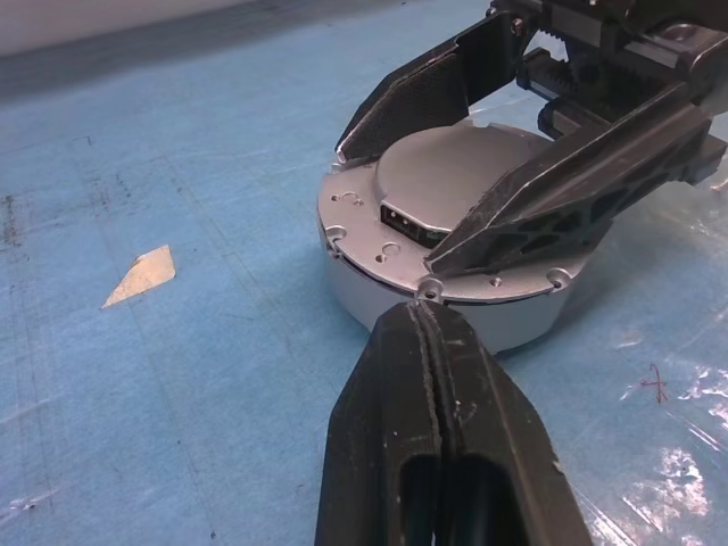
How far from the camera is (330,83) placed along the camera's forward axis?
328mm

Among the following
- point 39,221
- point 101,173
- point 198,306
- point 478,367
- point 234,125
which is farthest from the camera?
point 234,125

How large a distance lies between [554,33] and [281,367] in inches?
5.41

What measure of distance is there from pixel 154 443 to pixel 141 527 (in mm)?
24

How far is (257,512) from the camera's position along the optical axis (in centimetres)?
11.6

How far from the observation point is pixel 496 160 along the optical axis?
145mm

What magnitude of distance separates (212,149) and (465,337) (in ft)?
0.771

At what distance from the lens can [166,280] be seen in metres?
0.185

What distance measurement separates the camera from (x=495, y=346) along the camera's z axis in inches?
5.35

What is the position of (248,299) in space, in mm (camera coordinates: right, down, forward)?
(-44, 9, 173)

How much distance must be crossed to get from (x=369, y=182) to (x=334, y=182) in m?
0.012

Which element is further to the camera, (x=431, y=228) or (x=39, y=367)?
(x=39, y=367)

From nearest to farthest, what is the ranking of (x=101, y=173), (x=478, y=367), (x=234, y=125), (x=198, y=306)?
(x=478, y=367), (x=198, y=306), (x=101, y=173), (x=234, y=125)

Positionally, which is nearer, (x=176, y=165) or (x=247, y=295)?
(x=247, y=295)

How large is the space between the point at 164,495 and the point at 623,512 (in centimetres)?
11.8

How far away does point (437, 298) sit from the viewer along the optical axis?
12.0 centimetres

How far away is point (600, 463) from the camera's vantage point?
117mm

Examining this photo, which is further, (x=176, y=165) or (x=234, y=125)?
(x=234, y=125)

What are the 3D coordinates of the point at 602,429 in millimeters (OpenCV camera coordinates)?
(65, 42, 123)

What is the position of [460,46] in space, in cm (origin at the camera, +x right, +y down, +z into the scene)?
(3.2, -7.6, 14.9)

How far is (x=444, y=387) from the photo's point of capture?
2.63 inches

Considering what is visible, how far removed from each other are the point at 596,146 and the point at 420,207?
0.158 ft

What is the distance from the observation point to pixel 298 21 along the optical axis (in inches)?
18.01
